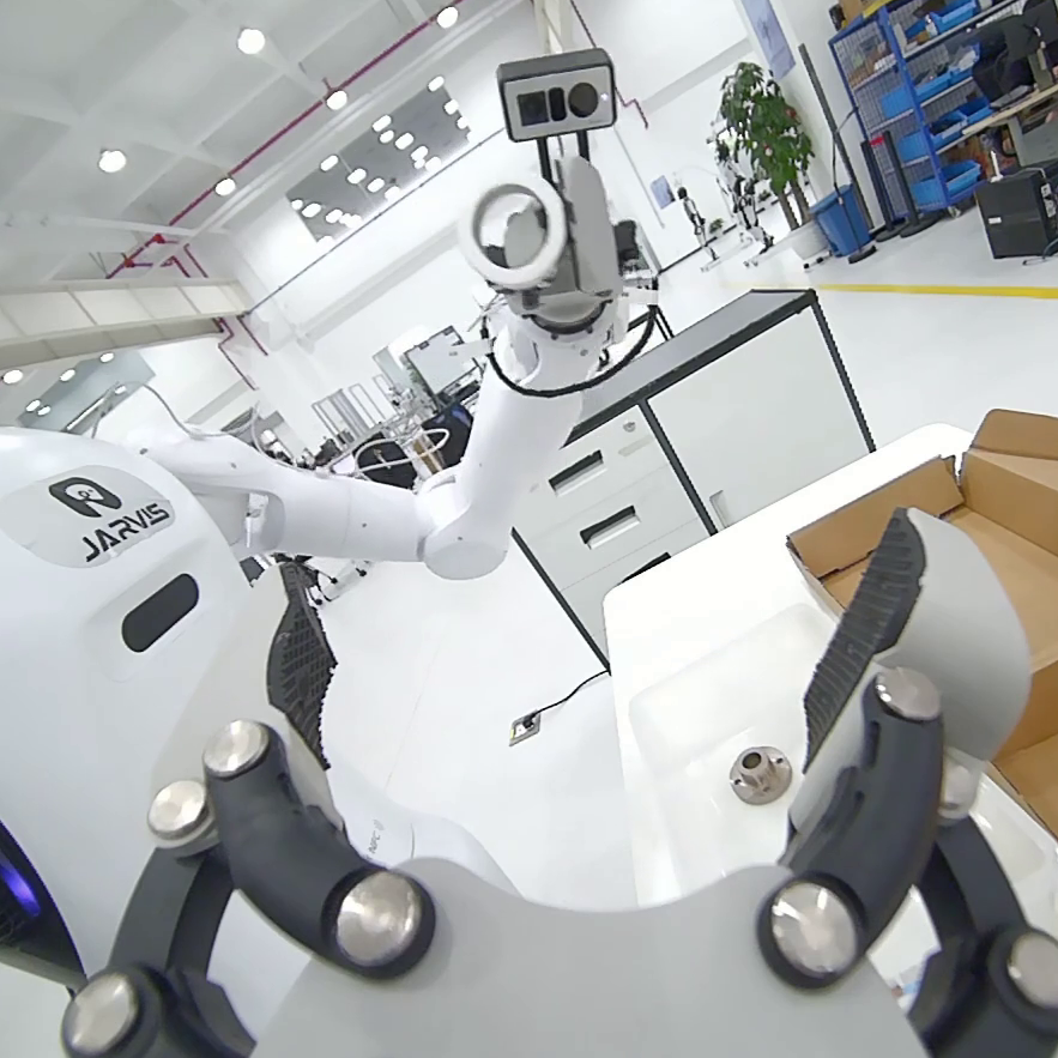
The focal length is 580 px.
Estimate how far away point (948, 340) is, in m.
2.762
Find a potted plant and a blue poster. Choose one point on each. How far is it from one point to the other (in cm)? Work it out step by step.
Potted plant: at (768, 132), depth ≈ 418.0 cm
Blue poster: at (757, 5), depth ≈ 387.2 cm
Offset in the image plane ≈ 75.6 cm
Depth offset = 418.0 - 387.2 = 30.8 cm
Distance = sqrt(offset in the image plane^2 + depth offset^2) = sqrt(75.6^2 + 30.8^2) = 81.6 cm
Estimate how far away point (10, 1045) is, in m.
2.086
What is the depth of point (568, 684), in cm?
206.2
